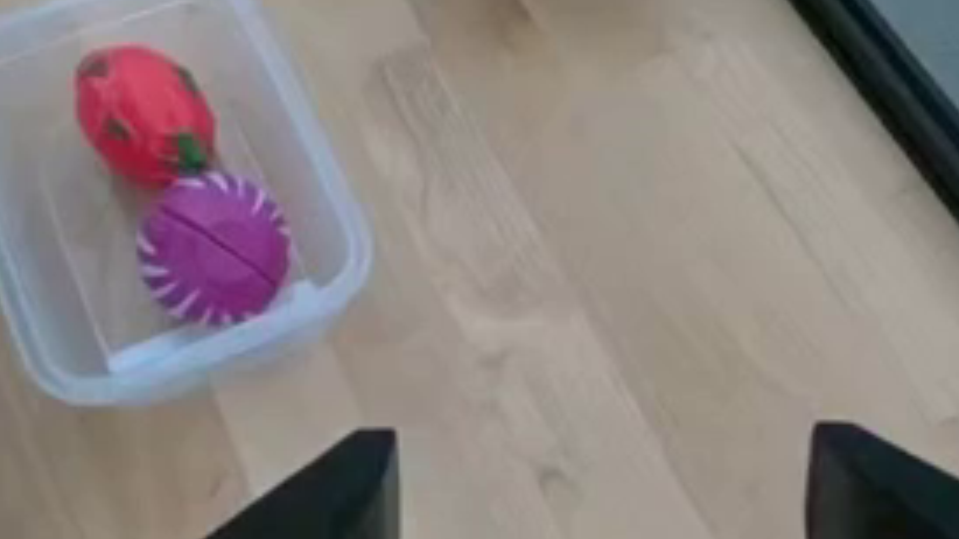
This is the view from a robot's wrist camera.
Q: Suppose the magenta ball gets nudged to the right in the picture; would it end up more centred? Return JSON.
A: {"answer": "yes"}
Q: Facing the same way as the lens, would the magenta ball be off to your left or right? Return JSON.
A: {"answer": "left"}
